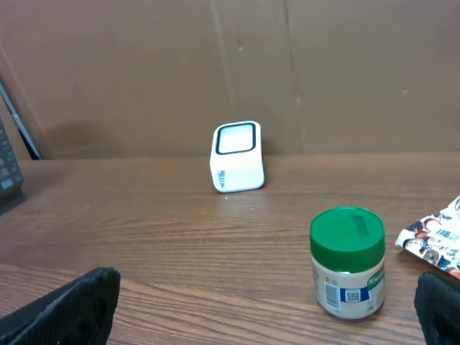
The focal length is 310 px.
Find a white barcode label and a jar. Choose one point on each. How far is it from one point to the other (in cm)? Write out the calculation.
White barcode label: at (332, 290), depth ≈ 27.2 cm
Jar: at (346, 228), depth ≈ 27.6 cm
Gap across the image ≈ 5.6 cm
Depth gap = 27.6 - 27.2 = 0.4 cm
Total distance = √(gap across the image² + depth gap²) = √(5.6² + 0.4²) = 5.6 cm
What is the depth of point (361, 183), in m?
0.507
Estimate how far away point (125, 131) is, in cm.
79.9
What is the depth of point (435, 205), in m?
0.423
